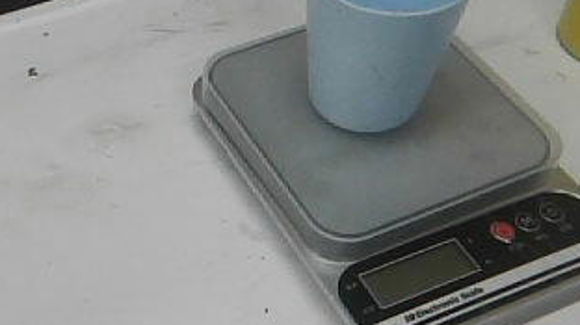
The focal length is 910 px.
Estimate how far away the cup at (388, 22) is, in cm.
39.8
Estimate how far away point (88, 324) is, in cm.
43.2
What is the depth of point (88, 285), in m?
0.446
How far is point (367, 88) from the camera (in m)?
0.426
